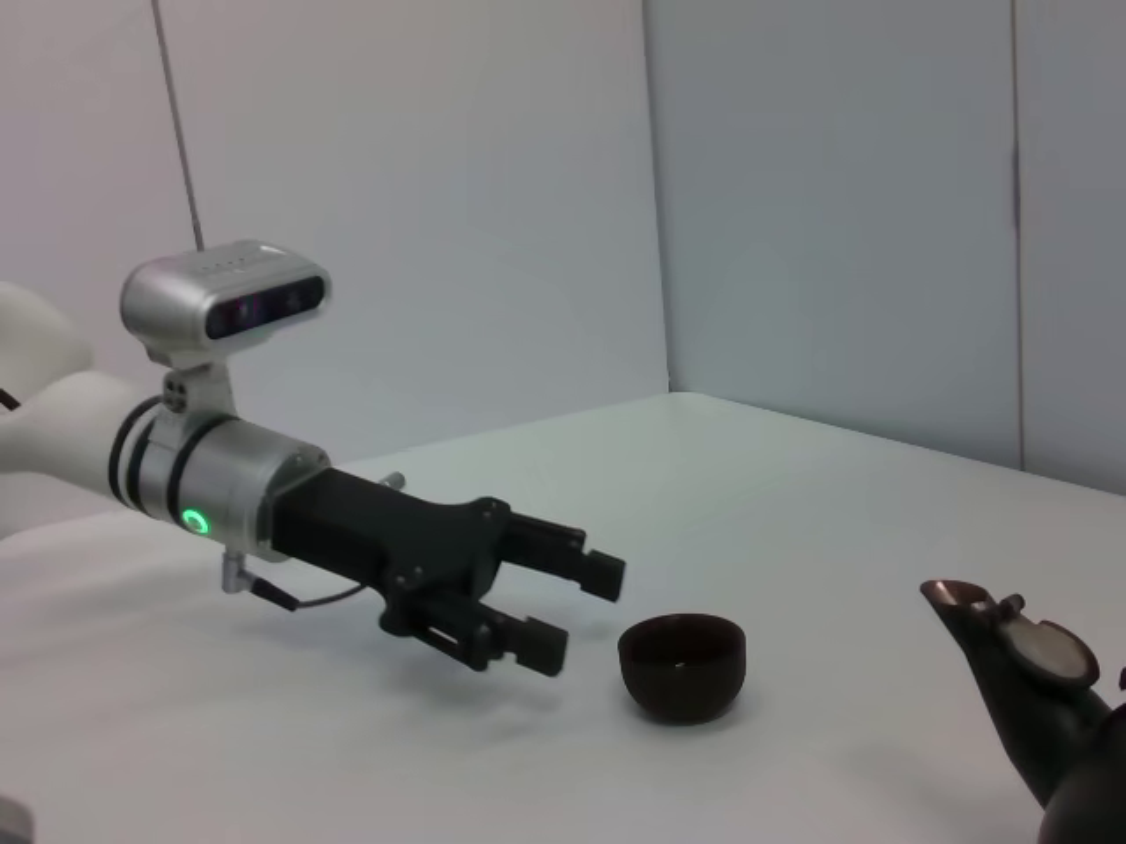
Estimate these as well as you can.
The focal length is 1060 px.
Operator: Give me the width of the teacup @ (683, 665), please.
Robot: Approximately 4.8 centimeters.
